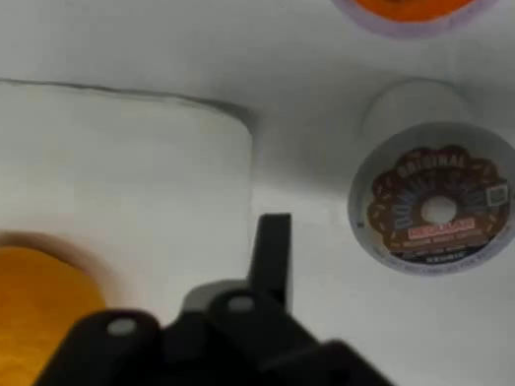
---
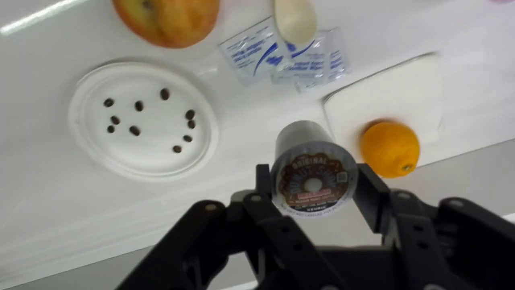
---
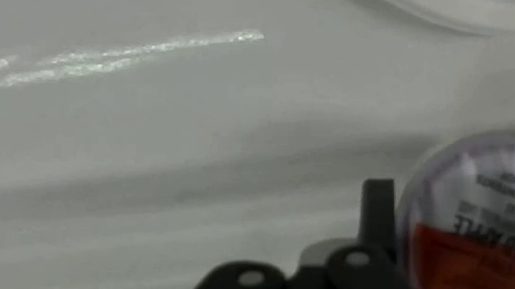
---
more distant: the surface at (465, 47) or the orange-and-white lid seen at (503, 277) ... surface at (465, 47)
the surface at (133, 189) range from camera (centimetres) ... 23
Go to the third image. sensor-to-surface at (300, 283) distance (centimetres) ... 13
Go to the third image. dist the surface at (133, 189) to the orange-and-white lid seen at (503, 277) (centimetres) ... 12
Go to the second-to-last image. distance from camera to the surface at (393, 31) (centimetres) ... 29
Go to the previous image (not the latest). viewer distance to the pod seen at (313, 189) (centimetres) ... 16
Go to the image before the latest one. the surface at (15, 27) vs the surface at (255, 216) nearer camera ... surface at (255, 216)
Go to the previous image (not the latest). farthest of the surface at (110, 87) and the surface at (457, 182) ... surface at (457, 182)
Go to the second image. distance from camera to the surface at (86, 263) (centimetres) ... 46
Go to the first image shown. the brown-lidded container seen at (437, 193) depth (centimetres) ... 19
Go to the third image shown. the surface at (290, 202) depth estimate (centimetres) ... 22
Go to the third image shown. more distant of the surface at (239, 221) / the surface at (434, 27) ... surface at (239, 221)
